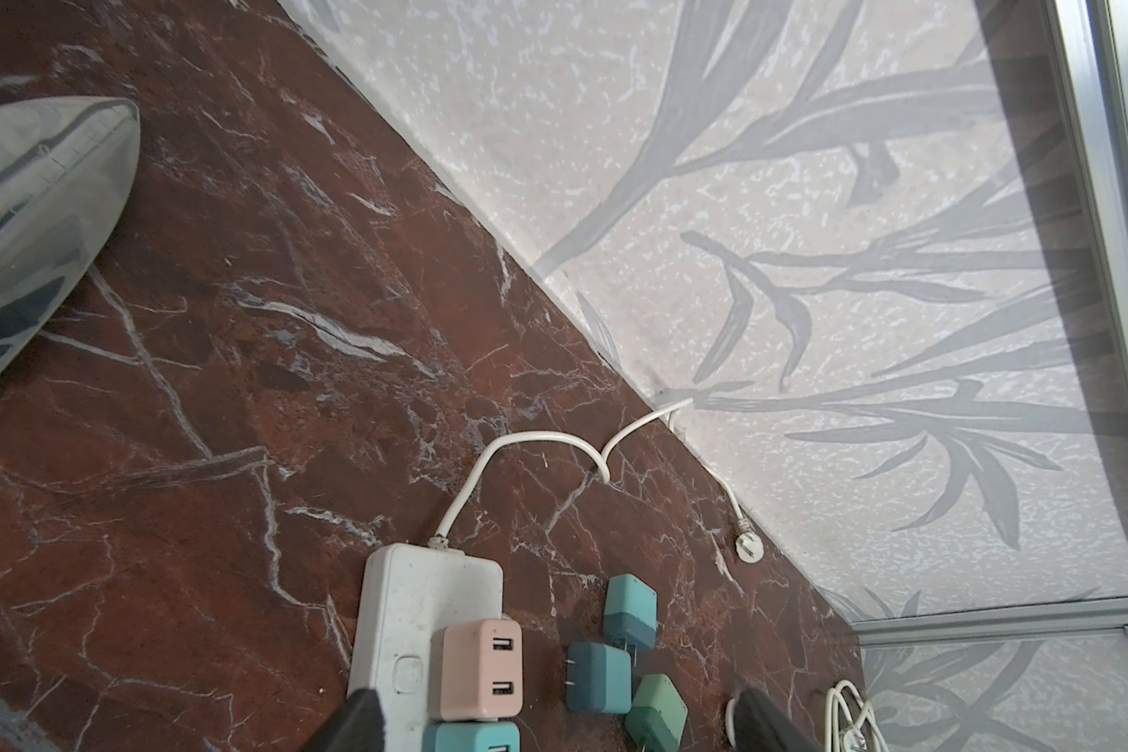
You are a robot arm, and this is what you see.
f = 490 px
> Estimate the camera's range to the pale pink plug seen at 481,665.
Depth: 0.229 meters.
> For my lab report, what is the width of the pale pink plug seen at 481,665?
Just about 0.039 meters.
